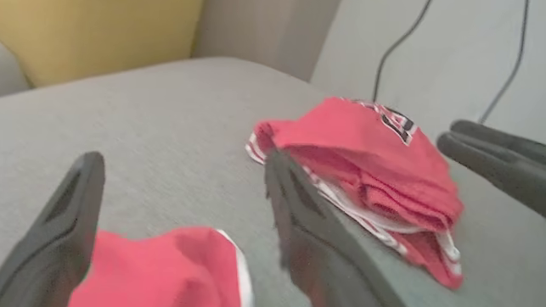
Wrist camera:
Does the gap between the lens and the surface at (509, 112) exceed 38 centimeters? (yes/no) Yes.
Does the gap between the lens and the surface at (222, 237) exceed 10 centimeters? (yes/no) Yes.
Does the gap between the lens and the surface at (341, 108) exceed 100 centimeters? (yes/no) No.
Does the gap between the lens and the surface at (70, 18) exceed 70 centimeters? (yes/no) No.
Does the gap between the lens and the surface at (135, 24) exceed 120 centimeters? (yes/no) No.
